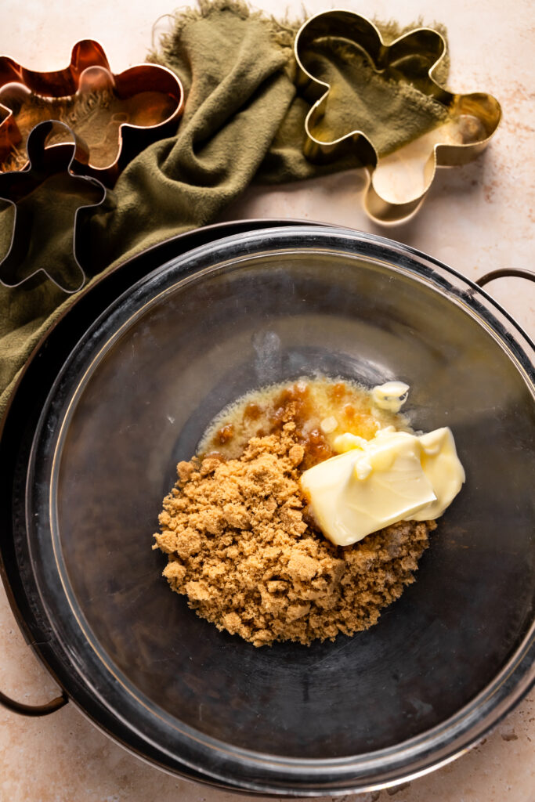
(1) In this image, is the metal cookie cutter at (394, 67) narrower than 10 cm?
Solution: yes
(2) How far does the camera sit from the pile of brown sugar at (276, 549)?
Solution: approximately 0.342 m
